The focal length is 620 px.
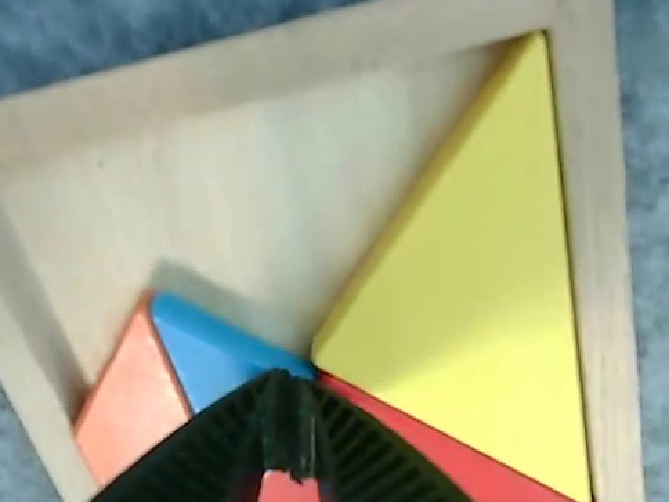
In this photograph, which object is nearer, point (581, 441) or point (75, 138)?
point (75, 138)

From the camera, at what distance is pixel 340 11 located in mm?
97

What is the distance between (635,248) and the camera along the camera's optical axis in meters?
0.12

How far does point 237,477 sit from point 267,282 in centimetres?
3.8

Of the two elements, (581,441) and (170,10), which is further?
(581,441)

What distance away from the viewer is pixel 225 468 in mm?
94

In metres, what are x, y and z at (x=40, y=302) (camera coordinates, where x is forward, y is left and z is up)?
(0.118, 0.056, -0.010)

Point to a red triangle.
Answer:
(456,475)

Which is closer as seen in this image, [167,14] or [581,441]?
[167,14]

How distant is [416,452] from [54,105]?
0.08 meters

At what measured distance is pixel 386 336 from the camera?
0.12 meters

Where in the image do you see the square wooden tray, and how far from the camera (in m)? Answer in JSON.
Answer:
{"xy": [289, 72], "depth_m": 0.100}

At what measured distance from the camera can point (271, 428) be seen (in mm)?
109

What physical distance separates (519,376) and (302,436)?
0.04 meters

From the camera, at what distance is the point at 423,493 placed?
3.60 inches

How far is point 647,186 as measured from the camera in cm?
11.5

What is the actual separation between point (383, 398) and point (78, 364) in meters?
0.06

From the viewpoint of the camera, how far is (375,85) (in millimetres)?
105

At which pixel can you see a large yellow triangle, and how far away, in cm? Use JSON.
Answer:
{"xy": [483, 303], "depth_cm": 11.3}

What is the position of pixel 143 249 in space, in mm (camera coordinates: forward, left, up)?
(117, 36, 0)

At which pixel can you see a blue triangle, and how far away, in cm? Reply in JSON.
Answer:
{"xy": [213, 358], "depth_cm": 11.6}
